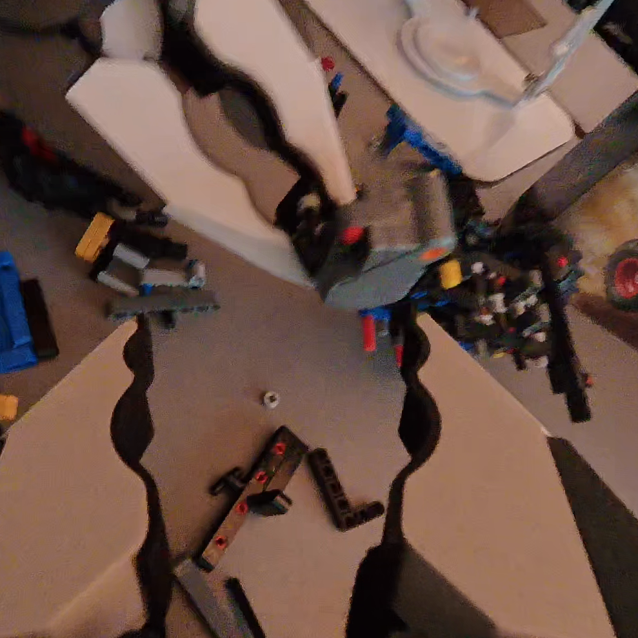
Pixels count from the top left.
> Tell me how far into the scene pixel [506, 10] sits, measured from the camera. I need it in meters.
Approximately 0.556 m.
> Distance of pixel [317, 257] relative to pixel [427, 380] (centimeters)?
Approximately 8.2 cm.
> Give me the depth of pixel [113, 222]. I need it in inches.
Approximately 9.9 in.
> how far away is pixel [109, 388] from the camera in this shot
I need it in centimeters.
Approximately 9.6 cm.
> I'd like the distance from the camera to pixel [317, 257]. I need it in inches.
Approximately 7.0 in.
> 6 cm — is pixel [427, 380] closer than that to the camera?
No.
